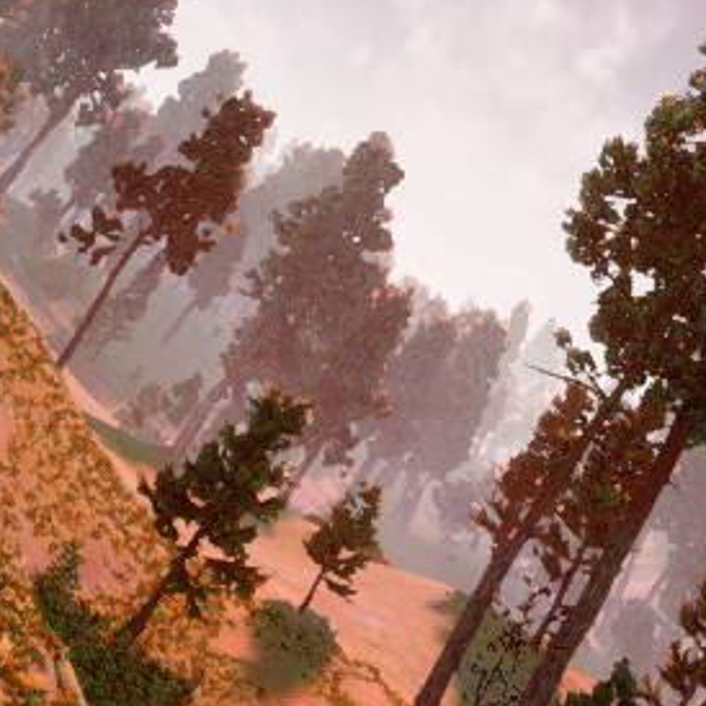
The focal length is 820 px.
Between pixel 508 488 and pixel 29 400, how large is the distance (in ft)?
130

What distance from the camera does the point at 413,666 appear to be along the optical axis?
43.3m

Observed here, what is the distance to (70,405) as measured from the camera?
3325cm

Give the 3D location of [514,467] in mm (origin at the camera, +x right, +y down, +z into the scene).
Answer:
(11665, 7332, 60876)

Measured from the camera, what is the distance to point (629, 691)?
3078cm

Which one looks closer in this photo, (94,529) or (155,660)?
(155,660)

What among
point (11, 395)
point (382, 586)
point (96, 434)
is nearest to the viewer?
point (11, 395)

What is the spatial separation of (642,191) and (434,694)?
73.9 ft

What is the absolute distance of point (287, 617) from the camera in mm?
37274

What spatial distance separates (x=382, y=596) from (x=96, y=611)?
2941cm

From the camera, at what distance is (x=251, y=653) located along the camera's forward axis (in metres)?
32.3

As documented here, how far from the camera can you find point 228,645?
105ft

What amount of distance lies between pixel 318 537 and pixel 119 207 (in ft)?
108

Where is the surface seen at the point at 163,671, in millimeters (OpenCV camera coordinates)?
(-5636, 9211, 28575)

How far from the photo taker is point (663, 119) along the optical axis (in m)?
31.0

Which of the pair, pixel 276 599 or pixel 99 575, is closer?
pixel 99 575

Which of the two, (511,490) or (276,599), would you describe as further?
(511,490)

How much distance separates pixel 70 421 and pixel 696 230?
26798 mm

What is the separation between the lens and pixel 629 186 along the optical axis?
37503 millimetres

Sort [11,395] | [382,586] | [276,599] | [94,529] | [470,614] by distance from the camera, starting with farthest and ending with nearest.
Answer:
[382,586]
[276,599]
[470,614]
[94,529]
[11,395]

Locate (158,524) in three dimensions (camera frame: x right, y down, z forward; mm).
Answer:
(-5920, 4884, 28016)

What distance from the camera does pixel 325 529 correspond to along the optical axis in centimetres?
4084

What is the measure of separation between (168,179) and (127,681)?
4077 centimetres
